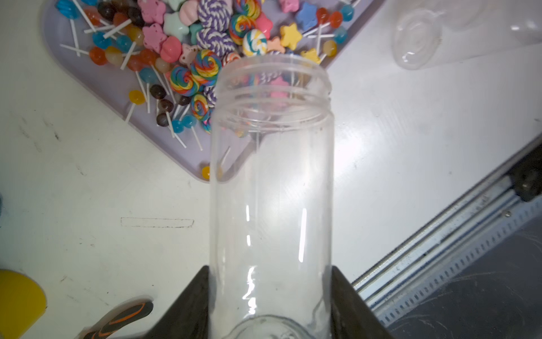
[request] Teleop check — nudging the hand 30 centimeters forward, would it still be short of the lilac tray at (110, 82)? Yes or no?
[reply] no
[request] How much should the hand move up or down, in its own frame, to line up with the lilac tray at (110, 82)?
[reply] 7.4 centimeters up
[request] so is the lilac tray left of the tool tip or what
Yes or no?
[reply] yes
